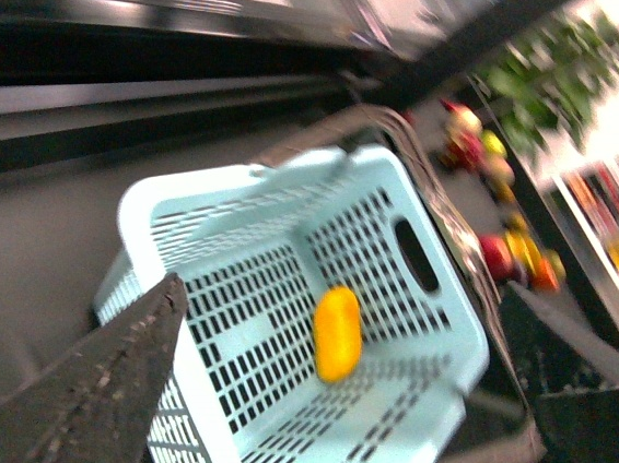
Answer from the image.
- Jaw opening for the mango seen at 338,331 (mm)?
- 66 millimetres
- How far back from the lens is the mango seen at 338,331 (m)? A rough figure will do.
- 0.56 metres
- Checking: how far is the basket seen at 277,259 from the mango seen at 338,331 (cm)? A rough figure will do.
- 13 centimetres
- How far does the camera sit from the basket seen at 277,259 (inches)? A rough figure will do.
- 24 inches
